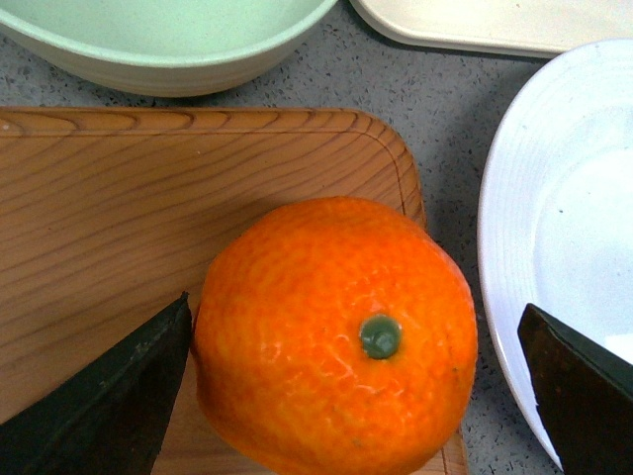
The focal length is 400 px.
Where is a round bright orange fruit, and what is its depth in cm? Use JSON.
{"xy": [337, 336], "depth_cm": 7.5}
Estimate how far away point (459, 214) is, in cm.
18.3
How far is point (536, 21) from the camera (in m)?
0.221
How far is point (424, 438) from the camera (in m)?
0.079
